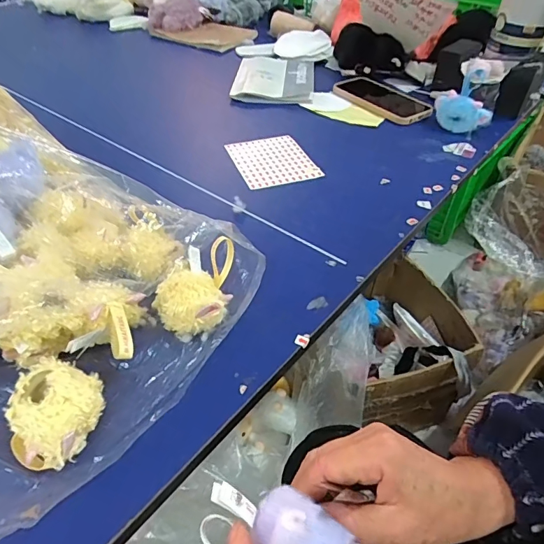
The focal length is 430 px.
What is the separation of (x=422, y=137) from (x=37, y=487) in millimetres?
613

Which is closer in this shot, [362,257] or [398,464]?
[398,464]

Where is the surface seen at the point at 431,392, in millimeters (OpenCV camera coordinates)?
(279, 210, 742)

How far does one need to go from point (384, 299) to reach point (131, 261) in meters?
0.718

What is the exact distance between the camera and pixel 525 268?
0.807 metres

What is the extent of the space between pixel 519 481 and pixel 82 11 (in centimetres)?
119.0

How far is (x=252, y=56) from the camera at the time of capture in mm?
842

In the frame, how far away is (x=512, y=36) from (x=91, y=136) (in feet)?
2.328

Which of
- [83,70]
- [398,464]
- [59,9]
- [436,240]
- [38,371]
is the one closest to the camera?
[398,464]

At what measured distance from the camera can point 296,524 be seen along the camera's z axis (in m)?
0.211

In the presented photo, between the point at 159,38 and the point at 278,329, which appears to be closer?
the point at 278,329

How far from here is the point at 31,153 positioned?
36.6 cm

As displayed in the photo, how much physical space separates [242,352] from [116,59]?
0.806m

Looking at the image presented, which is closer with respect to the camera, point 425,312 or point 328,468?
point 328,468

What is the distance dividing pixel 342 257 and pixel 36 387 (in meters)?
0.288

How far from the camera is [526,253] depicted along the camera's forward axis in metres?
0.810

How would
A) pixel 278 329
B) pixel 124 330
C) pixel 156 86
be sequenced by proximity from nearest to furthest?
1. pixel 124 330
2. pixel 278 329
3. pixel 156 86

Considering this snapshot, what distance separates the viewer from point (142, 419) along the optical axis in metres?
0.301

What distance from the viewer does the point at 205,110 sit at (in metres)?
0.711

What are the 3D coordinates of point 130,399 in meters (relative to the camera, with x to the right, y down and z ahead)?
(-0.104, 0.094, 0.312)

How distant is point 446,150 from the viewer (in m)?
0.601

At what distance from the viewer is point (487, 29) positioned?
2.633ft

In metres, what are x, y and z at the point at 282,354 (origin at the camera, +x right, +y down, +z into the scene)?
(0.009, 0.068, 0.347)
